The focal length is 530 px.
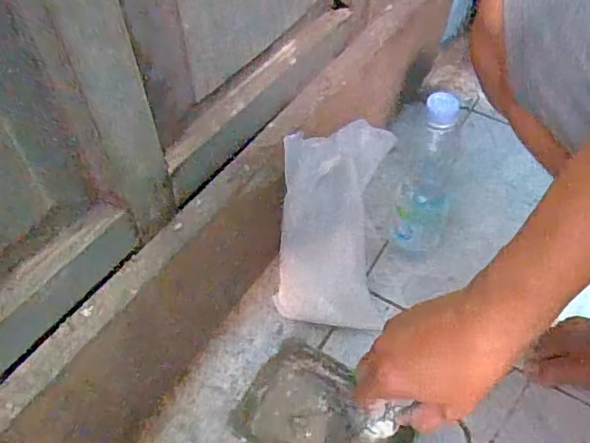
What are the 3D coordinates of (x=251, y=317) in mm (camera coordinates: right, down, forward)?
(-50, 111, 616)

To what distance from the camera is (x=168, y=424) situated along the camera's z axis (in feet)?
1.81

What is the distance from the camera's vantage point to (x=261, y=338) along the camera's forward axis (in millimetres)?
599

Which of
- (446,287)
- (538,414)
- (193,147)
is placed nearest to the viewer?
(193,147)

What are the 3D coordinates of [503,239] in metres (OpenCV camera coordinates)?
(0.282, 0.024, 0.699)

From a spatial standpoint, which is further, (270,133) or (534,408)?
(534,408)

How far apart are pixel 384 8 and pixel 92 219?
0.42m

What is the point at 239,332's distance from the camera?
1.998 ft

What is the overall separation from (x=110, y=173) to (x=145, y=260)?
0.08 m

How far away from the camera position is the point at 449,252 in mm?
686

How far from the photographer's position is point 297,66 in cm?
50.6

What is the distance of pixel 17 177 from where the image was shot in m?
0.32

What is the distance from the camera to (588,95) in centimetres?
44.0

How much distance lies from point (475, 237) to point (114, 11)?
1.783ft

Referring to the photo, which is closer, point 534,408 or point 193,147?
point 193,147

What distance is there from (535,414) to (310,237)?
307 mm

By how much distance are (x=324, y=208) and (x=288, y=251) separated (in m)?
0.06

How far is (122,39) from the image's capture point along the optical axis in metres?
0.32

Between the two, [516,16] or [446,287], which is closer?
[516,16]

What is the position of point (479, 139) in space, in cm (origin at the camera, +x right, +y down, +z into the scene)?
(28.7, -12.8, 80.7)

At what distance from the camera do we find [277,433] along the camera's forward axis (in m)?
0.52

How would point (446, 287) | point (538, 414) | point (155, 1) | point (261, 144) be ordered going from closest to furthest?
point (155, 1) → point (261, 144) → point (538, 414) → point (446, 287)

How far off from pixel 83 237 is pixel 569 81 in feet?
1.33
